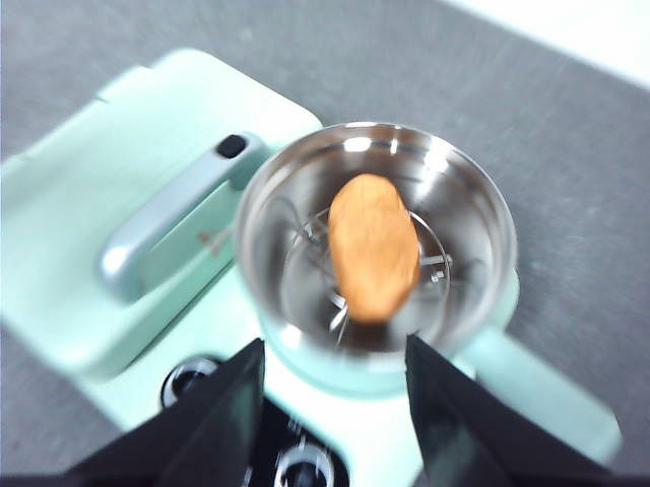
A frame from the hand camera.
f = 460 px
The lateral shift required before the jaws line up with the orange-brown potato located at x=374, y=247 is 22 millimeters to the right.
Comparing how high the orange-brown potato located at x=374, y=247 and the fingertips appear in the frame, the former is higher.
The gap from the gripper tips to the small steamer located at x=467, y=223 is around 170 millimeters.
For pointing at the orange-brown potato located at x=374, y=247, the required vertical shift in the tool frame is down.
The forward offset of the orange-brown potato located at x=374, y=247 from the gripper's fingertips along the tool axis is 126 millimeters.
